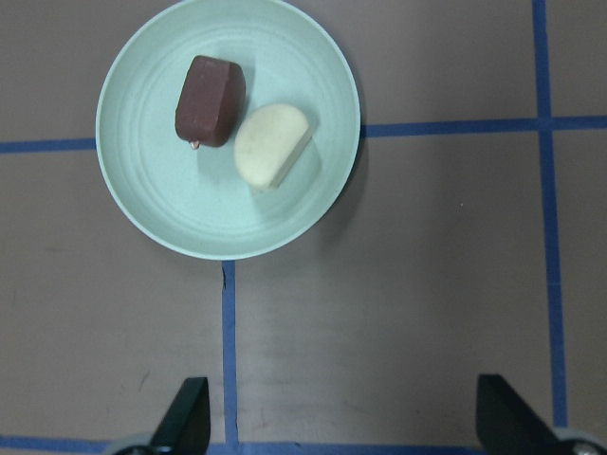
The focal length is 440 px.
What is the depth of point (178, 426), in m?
0.115
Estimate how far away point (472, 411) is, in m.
0.319
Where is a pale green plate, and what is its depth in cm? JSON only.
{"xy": [186, 196], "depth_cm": 34.4}
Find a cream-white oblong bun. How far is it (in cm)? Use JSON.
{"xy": [272, 136], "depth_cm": 30.5}
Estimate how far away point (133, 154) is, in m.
0.345
